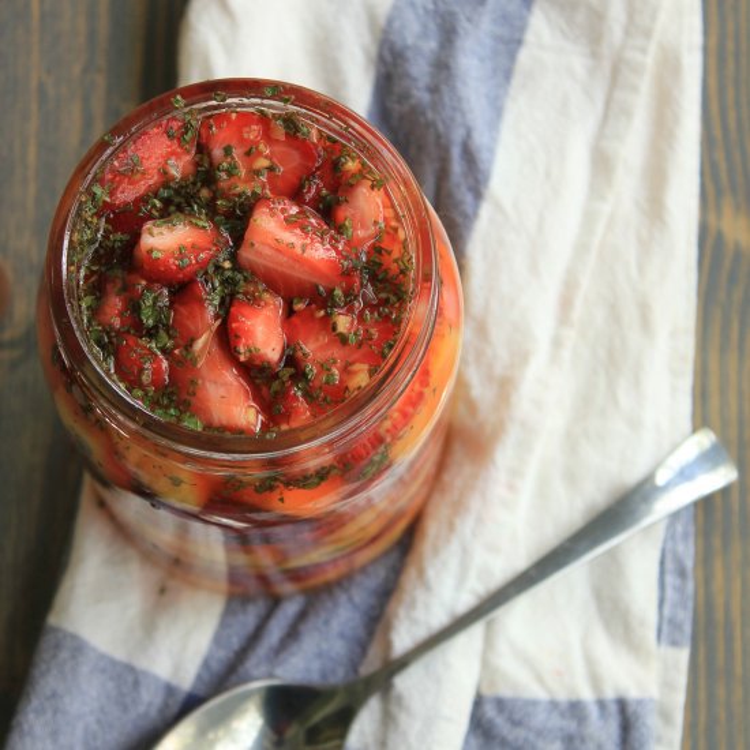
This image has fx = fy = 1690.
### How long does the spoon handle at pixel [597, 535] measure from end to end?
11.0 cm

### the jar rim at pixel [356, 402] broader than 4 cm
yes

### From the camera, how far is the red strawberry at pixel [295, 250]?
34.4 cm

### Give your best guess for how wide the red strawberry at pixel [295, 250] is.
1.8 cm

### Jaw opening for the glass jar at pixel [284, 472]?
8.4 cm

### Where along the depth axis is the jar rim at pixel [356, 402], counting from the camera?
34.3 cm

